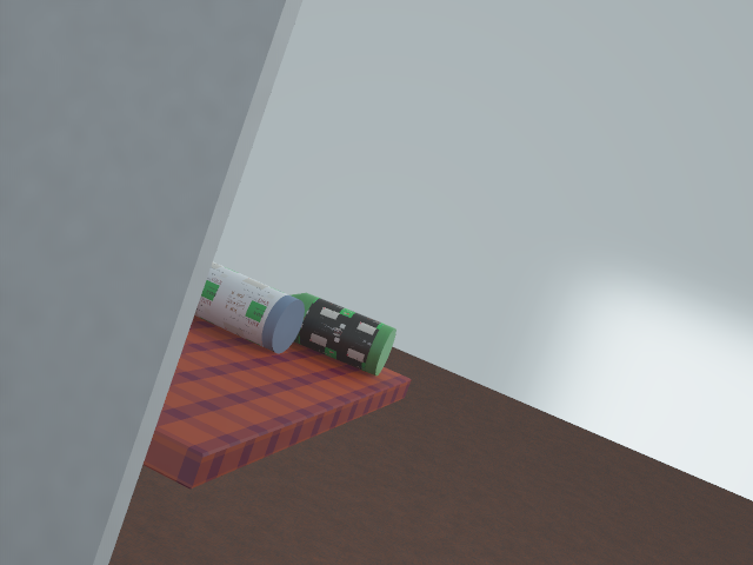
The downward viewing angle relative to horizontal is 7 degrees.
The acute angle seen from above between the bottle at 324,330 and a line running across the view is 14 degrees.
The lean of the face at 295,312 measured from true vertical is 0 degrees.
